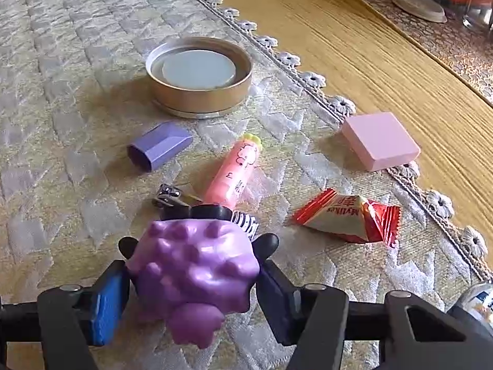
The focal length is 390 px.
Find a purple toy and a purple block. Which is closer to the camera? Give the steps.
Purple toy: at (192, 271), depth ≈ 12.6 cm
Purple block: at (166, 139), depth ≈ 22.5 cm
Comparison: 12.6 < 22.5
Answer: purple toy
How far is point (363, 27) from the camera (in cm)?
37.6
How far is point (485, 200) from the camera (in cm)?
21.2
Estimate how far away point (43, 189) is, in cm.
21.9
